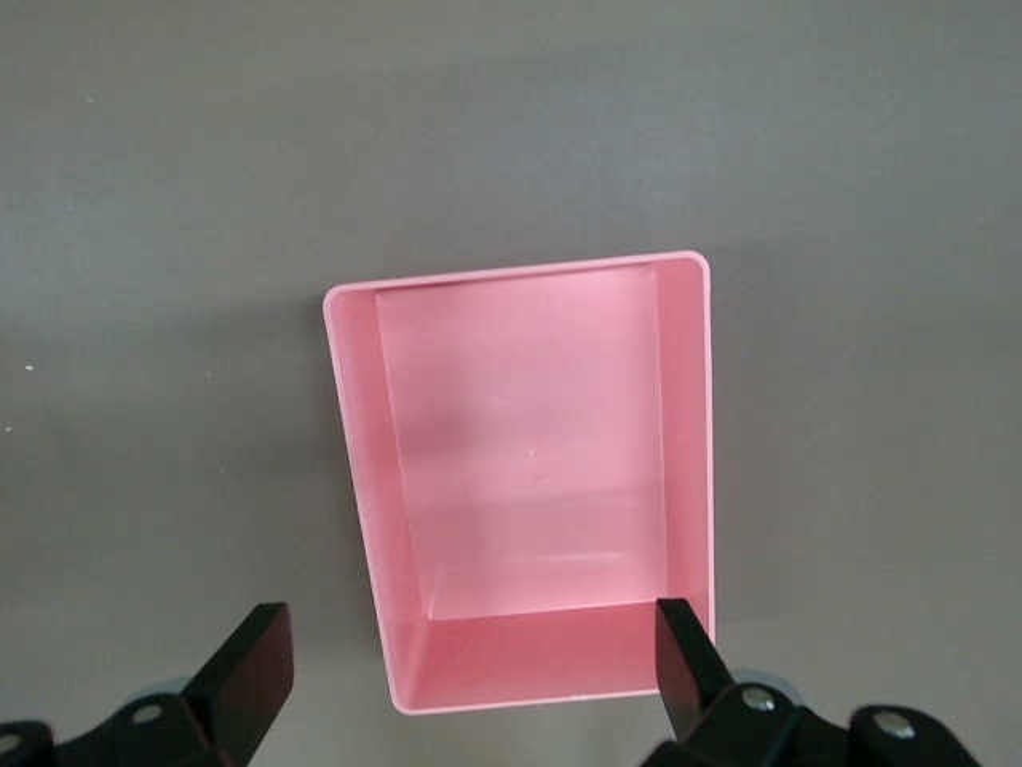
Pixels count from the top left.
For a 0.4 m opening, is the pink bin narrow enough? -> Yes.
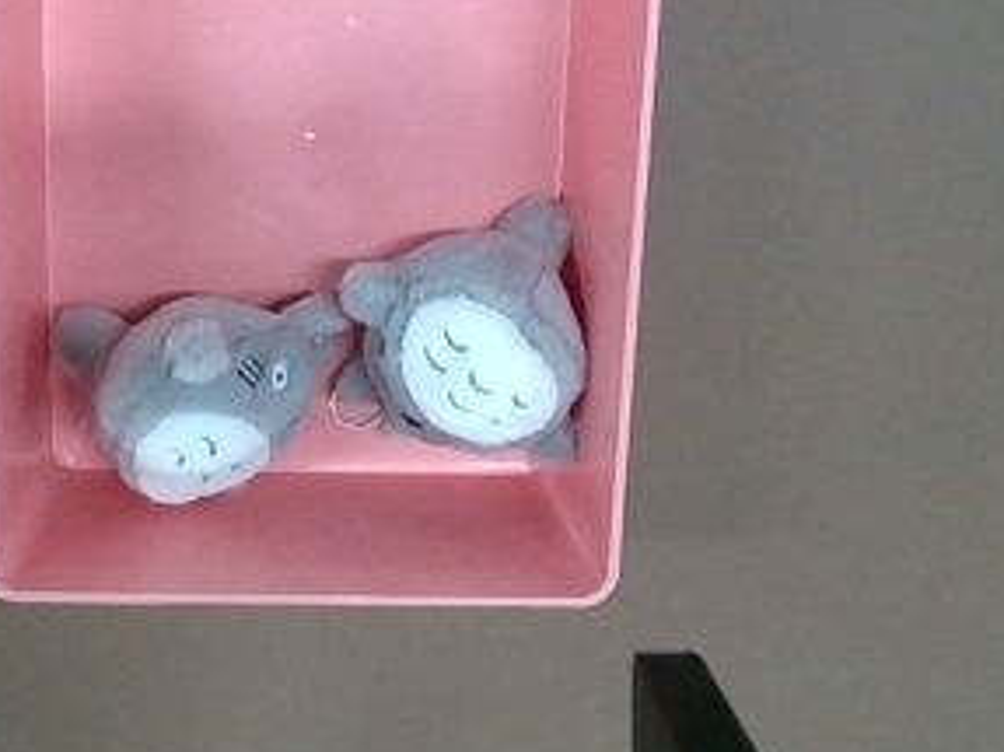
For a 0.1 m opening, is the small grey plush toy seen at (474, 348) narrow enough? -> Yes.
